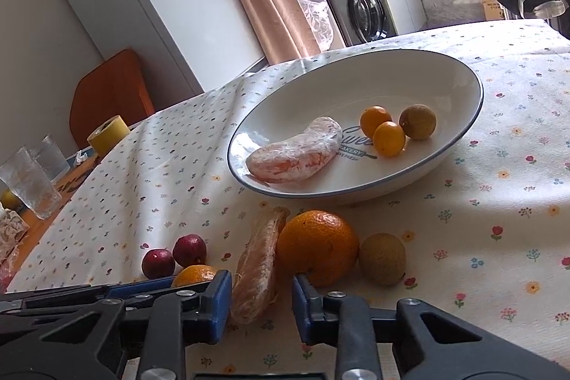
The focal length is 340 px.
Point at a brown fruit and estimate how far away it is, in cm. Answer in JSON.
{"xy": [382, 259], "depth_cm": 15.9}
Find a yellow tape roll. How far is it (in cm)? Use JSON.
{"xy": [110, 135], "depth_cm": 58.2}
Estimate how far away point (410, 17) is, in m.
2.023
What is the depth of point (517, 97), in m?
0.215
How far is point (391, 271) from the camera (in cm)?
15.7
